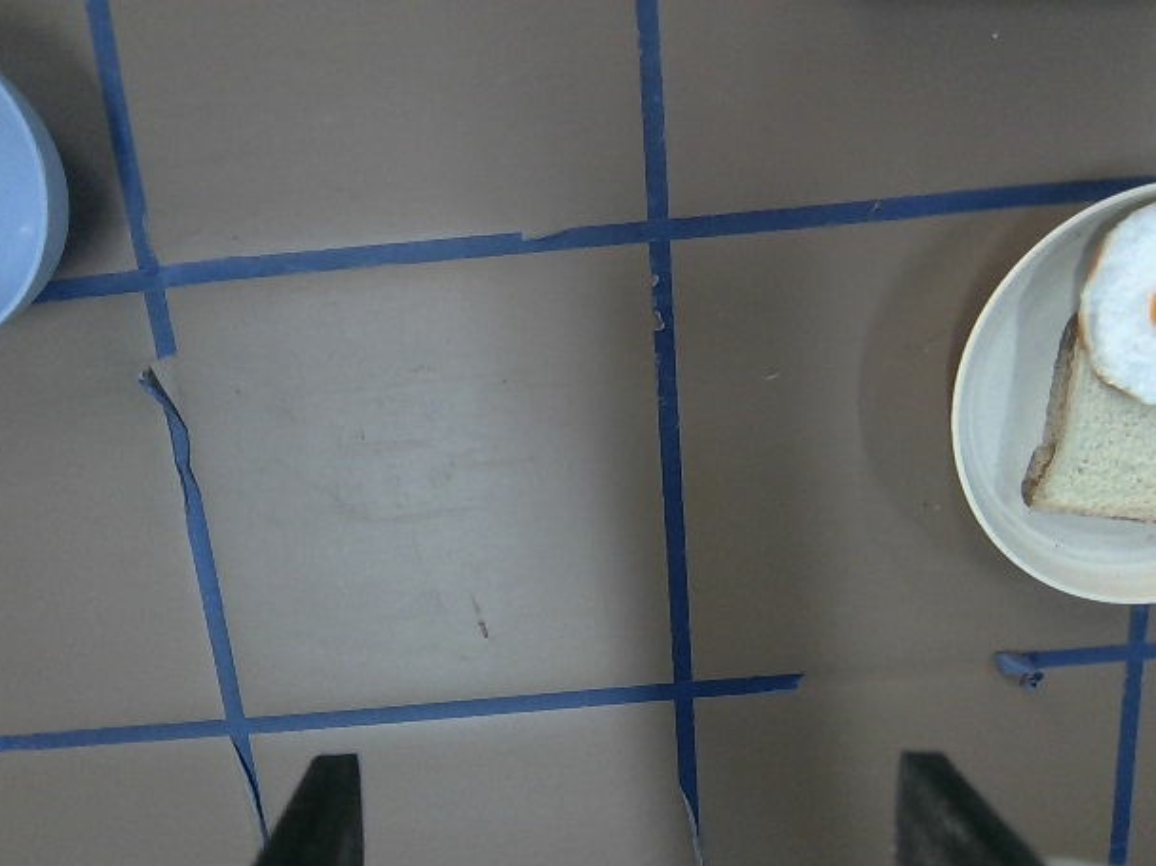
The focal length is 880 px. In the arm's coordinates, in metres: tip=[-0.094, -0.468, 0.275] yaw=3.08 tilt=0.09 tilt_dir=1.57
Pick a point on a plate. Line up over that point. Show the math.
Plate: at (1094, 559)
Spot straight below the gripper: (578, 460)
Error right in the picture ≈ 0.257 m
Error up in the picture ≈ -0.055 m
Picture right, in the arm's axes = (cos(yaw), sin(yaw)) = (cos(3.08), sin(3.08)) = (-0.998, 0.062)
Picture up, in the arm's axes = (-sin(yaw), cos(yaw)) = (-0.062, -0.998)
Move = error right · picture right + error up · picture up = 0.257 · (-0.998, 0.062) + (-0.055) · (-0.062, -0.998) = (-0.253, 0.071) m
Goal = tip + move = (-0.094, -0.468) + (-0.253, 0.071) = (-0.347, -0.397) m
Length of the move = √((-0.253)² + 0.071²) = 0.263 m
Lined up already (within 0.02 m)? 0.263 ≥ 0.02, so no
